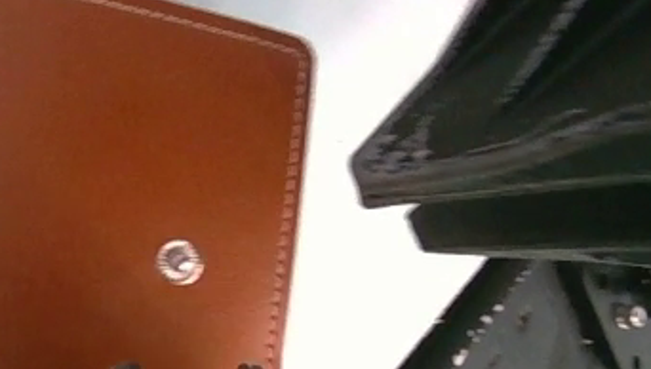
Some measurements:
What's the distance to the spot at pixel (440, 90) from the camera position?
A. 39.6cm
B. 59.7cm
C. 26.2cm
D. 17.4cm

D

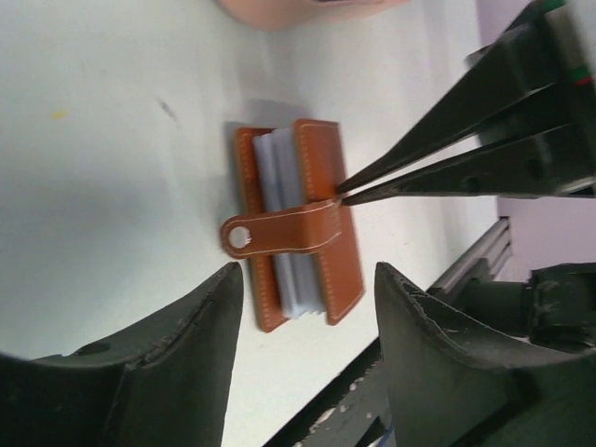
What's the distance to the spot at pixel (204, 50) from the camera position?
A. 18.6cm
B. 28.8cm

A

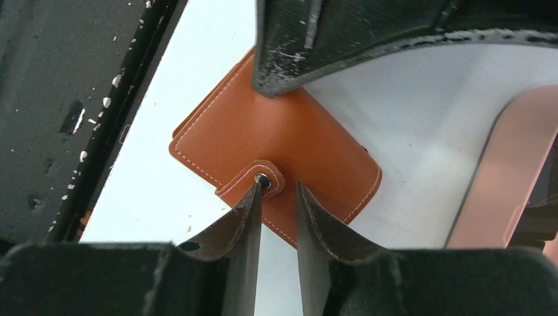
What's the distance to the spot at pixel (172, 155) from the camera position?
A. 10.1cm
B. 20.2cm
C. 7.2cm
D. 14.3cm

D

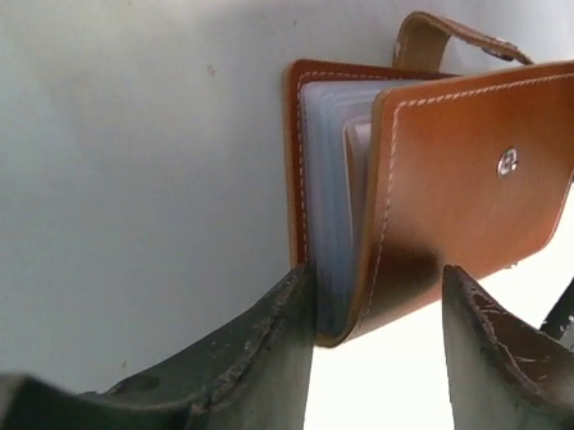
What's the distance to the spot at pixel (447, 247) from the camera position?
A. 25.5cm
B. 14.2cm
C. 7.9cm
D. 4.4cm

B

